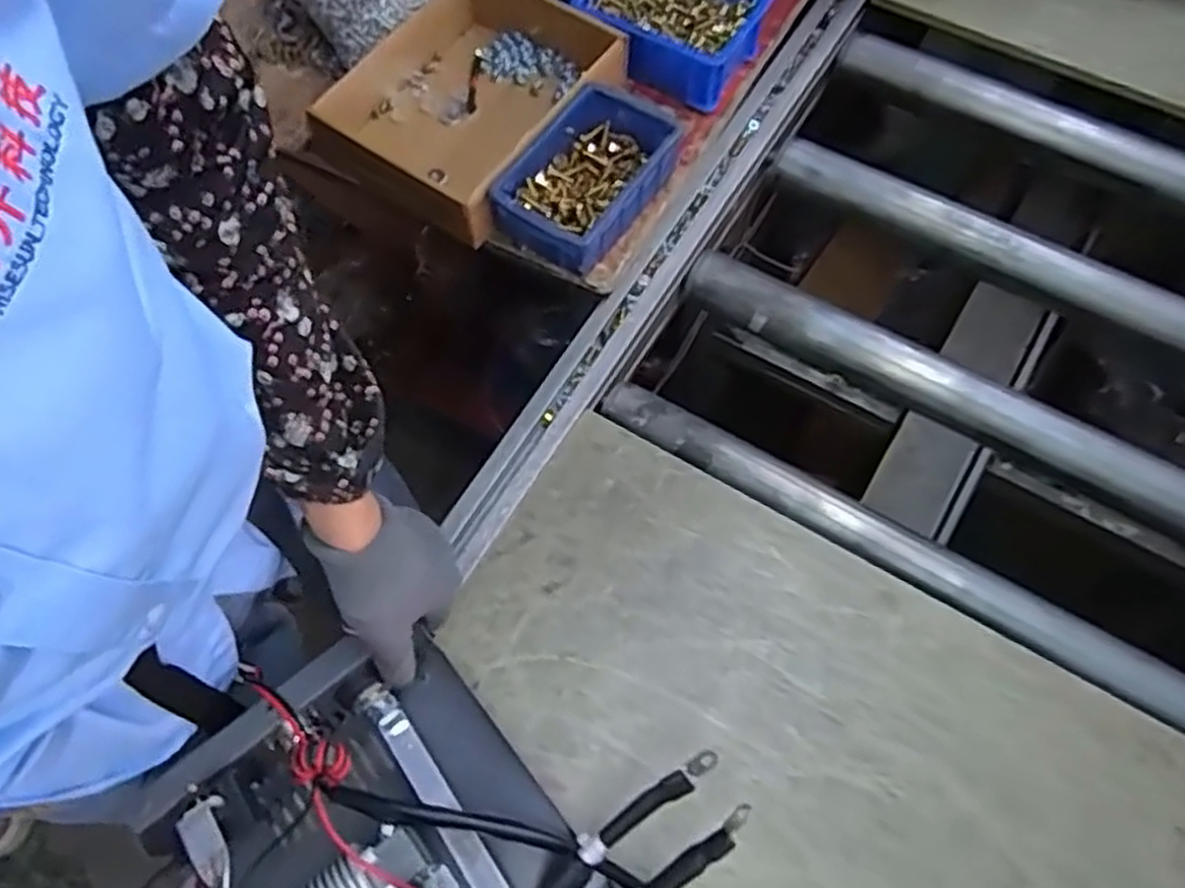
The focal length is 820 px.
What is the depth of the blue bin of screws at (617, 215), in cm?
65.8
